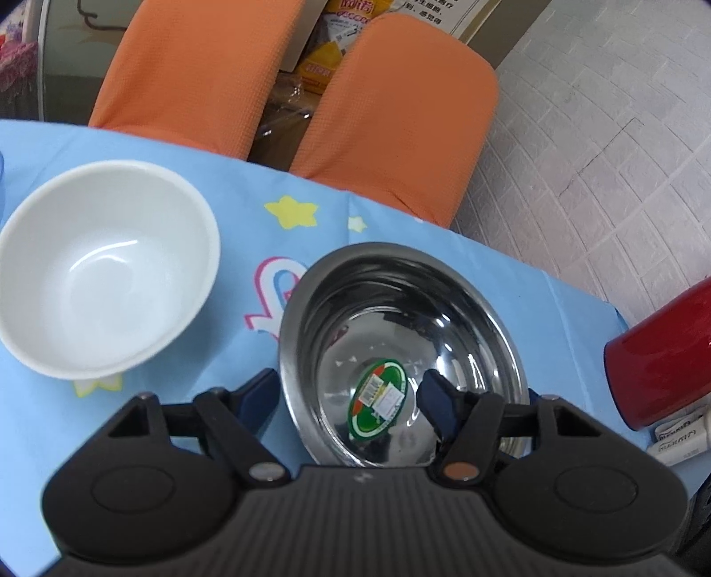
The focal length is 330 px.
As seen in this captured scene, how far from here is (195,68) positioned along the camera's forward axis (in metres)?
0.45

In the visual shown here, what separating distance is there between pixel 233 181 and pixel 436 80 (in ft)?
1.83

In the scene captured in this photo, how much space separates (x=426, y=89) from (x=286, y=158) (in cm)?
42.0

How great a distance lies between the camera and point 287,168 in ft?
2.76

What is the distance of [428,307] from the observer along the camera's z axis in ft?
0.63

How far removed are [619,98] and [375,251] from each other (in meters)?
0.72

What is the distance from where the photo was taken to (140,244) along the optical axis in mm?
149

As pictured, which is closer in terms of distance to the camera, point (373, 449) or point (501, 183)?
point (373, 449)

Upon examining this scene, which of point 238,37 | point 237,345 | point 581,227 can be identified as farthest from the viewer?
point 581,227

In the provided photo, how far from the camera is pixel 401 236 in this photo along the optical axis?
0.886ft

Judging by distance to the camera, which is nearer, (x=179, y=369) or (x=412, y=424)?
(x=179, y=369)

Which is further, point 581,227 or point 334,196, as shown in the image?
point 581,227

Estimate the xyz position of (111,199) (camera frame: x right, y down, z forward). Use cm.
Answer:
(-13.4, -5.0, 13.0)

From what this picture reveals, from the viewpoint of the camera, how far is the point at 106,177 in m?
0.12

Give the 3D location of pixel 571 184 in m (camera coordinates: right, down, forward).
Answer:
(0.435, -0.235, 0.580)

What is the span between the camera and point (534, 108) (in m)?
0.71

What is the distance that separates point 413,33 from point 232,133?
0.41 m

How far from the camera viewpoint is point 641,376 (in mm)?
286

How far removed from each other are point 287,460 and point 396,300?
104 millimetres

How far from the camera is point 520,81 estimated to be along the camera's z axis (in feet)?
2.52

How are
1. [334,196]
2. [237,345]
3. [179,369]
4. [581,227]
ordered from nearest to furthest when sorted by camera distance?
[179,369], [237,345], [334,196], [581,227]

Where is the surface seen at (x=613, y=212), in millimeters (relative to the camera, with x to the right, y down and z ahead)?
(460, -154, 481)

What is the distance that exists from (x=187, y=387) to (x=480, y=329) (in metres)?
0.16
